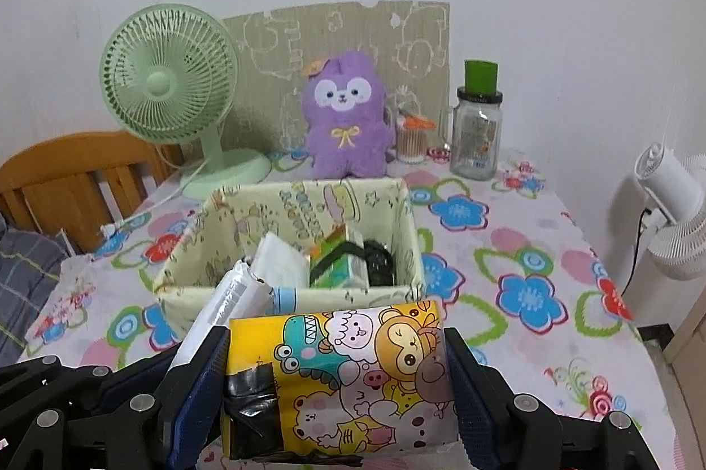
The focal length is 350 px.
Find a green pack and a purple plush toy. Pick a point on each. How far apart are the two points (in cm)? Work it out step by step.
Green pack: pixel (340, 266), depth ≈ 29.1 cm
Purple plush toy: pixel (347, 114), depth ≈ 50.9 cm
Difference across the image ≈ 21.9 cm
Depth difference = 50.9 - 29.1 = 21.8 cm
Distance = sqrt(difference across the image^2 + depth difference^2) = sqrt(21.9^2 + 21.8^2) = 30.9 cm
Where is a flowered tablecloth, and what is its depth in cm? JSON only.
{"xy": [534, 352], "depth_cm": 26.2}
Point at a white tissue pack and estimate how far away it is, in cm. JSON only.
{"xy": [283, 262], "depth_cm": 30.7}
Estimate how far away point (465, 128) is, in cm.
47.9
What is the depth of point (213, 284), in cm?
31.3
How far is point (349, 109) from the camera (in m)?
0.509
